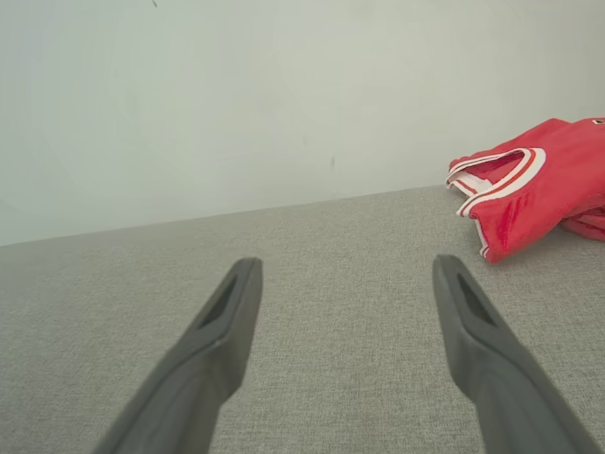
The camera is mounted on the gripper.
* **farther item, the spot at 534,186 vs the spot at 345,268:** the spot at 345,268
* **viewer distance to the spot at 414,86:** 57 centimetres
* **straight-line distance the spot at 534,186 to the spot at 548,247:** 5 centimetres
* **closest between the spot at 322,400 and the spot at 548,247:** the spot at 322,400
* **distance the spot at 345,268 to the spot at 322,400:** 13 centimetres
* **Distance (the spot at 219,360, the spot at 414,86):** 56 centimetres
* **the spot at 219,360 depth (from camera):** 8 centimetres
* **depth at the spot at 521,220:** 27 centimetres
